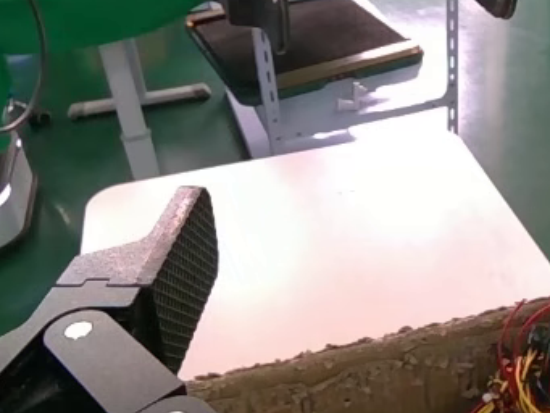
For point 516,39 and point 112,176, whose distance to the camera is larger?

Point 516,39.

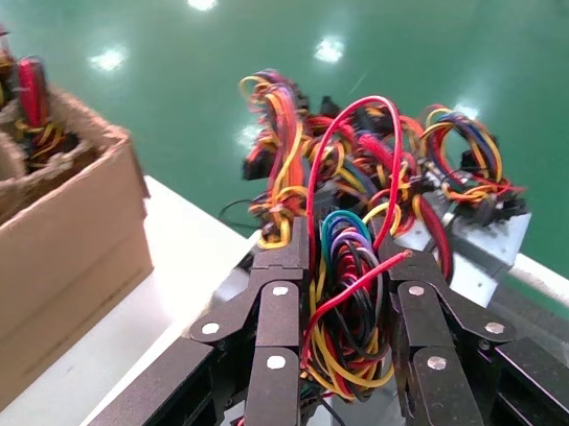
For point 367,17 and point 73,140, whose distance to the camera is larger?

Point 367,17.

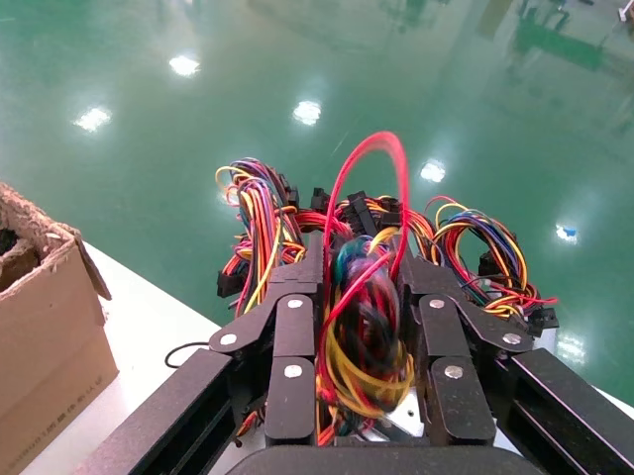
For point 524,108 and point 89,374, whose distance to the camera is larger?

Point 524,108.

